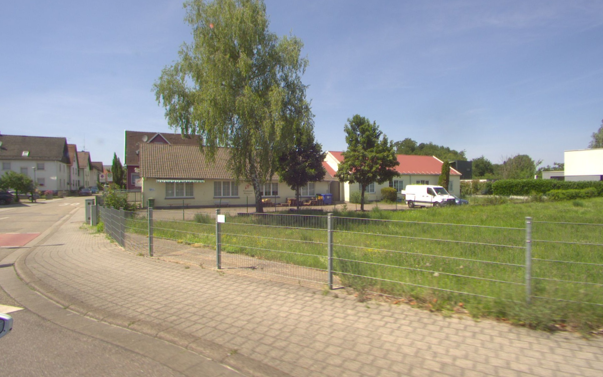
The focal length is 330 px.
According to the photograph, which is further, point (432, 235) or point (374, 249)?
point (432, 235)

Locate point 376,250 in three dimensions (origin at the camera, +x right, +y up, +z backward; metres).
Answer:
(2.50, -1.98, -10.79)

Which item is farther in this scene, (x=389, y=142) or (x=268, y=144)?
(x=389, y=142)

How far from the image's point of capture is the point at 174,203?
31.9 meters

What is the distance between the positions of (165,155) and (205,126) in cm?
1955

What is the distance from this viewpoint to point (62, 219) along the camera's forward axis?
20.5 m

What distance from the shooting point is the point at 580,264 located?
30.3ft

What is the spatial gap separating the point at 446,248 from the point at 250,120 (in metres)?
10.9

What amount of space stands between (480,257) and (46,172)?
7405cm

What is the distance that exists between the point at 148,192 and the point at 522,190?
52.7 m

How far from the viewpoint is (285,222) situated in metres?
17.7

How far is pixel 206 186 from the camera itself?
33.5 meters

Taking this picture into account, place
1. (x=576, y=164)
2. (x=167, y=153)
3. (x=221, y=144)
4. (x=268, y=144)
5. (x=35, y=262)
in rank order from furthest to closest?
(x=576, y=164) > (x=167, y=153) > (x=221, y=144) > (x=268, y=144) > (x=35, y=262)

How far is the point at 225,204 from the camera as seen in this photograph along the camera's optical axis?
3432 cm

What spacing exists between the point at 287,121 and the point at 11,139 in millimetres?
69332

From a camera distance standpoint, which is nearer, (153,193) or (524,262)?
(524,262)

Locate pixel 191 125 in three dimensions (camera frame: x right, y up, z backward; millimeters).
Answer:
(-6772, 3751, -20195)

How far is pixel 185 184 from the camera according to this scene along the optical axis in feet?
108

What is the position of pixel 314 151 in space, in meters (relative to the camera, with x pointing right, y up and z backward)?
(1.12, 2.99, -27.25)

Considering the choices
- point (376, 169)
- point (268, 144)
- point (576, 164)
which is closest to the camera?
point (268, 144)

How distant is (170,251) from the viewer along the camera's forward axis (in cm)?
855

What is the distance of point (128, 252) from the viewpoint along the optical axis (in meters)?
8.53

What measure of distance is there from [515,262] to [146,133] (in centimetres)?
5613
